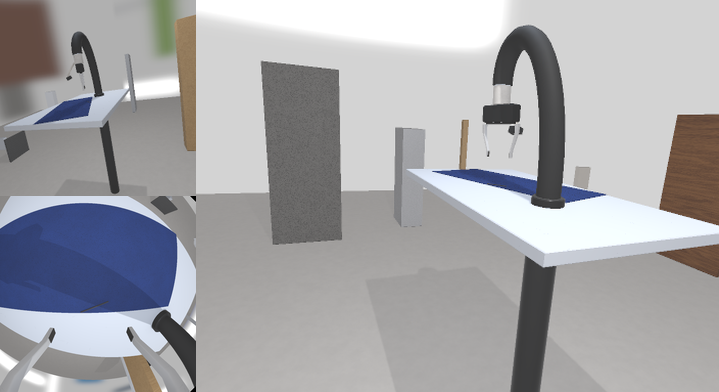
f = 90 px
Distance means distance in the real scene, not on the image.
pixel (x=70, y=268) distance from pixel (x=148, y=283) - 0.19 metres
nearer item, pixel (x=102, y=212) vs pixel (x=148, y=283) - Pixel (x=102, y=212)
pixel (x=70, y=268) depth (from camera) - 0.16 metres
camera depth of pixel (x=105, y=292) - 0.19 metres
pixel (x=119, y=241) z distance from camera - 0.16 metres
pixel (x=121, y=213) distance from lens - 0.13 metres
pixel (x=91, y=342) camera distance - 0.25 metres
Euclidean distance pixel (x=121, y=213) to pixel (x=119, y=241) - 0.08 metres
